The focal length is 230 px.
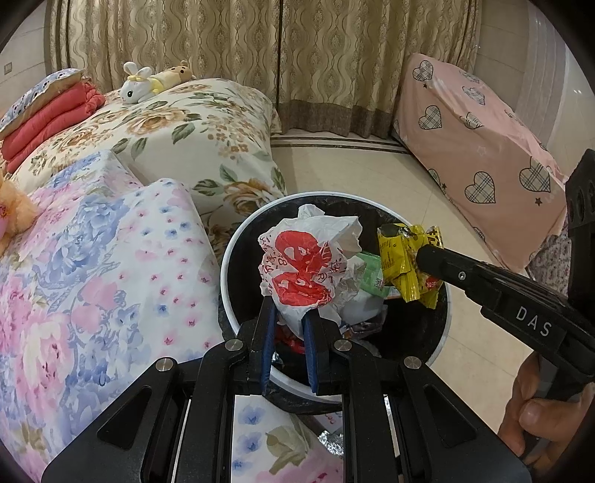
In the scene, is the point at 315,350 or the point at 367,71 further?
the point at 367,71

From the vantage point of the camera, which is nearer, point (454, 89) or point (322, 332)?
point (322, 332)

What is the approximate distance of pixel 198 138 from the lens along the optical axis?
18.86 inches

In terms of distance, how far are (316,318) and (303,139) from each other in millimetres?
1621

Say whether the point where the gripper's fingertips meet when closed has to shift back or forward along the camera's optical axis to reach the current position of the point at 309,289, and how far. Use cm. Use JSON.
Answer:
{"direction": "back", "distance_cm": 2.5}

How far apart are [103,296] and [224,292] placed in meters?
0.150

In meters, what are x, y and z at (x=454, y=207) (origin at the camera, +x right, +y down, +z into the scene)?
(1.038, -0.225, 1.126)

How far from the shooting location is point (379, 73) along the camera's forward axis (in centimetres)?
122.2

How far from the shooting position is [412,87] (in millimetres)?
1180

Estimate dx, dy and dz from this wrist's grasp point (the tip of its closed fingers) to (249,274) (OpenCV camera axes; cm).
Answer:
(-3.3, -0.8, 7.3)

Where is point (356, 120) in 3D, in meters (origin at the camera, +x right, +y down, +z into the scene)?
(0.555, -0.979, 1.570)

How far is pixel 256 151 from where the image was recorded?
0.543 m

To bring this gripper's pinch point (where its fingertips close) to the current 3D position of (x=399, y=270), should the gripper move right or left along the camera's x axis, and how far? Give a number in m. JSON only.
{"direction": "right", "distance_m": 0.070}

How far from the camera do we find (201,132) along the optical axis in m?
0.477

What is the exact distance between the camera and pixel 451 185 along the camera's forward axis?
1.106 metres

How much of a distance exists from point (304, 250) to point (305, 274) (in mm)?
12

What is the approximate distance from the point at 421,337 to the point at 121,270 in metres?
0.310

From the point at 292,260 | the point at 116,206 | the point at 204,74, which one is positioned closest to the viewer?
the point at 292,260

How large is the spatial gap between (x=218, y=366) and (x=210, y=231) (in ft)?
1.876

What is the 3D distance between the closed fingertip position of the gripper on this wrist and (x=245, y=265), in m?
0.078

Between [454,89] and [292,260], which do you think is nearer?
[292,260]

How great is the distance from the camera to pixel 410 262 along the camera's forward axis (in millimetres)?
129

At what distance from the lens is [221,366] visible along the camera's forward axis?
0.067m

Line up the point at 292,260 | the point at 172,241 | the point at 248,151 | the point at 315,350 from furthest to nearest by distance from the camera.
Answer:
the point at 248,151 → the point at 172,241 → the point at 292,260 → the point at 315,350

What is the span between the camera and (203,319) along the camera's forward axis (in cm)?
17.6

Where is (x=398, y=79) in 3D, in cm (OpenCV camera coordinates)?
(83.6, -123.3, 123.5)

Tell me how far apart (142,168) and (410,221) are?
1.121m
